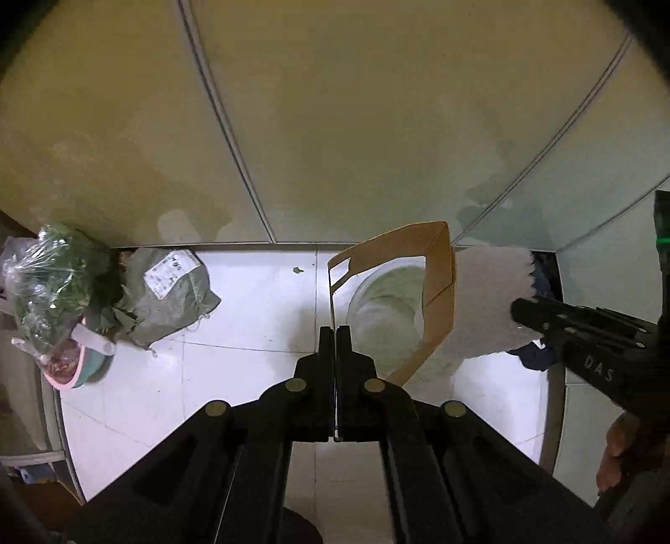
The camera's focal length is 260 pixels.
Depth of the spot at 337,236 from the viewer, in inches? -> 17.8 inches.
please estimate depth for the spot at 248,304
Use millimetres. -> 497 millimetres.
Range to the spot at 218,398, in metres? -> 0.433 metres.
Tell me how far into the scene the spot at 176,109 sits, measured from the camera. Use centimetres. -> 16.3 centimetres.
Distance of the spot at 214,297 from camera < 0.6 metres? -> Yes.
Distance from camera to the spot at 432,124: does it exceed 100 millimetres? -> Yes.
